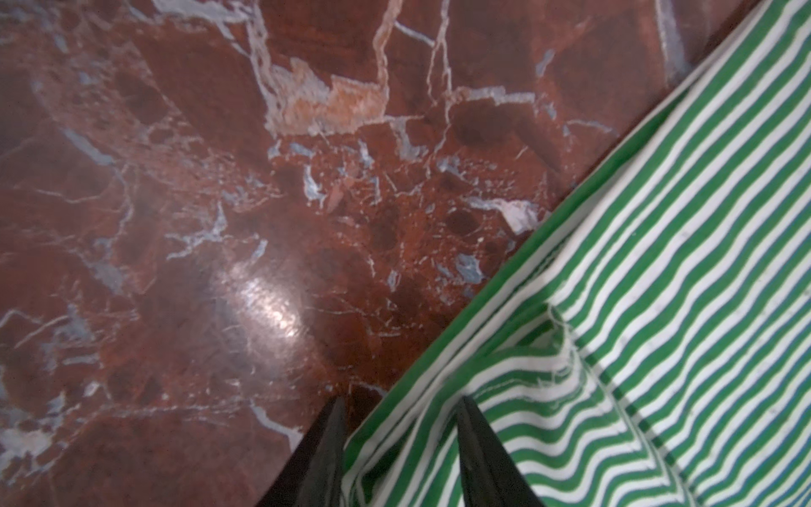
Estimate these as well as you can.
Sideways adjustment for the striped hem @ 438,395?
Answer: right by 1.2 cm
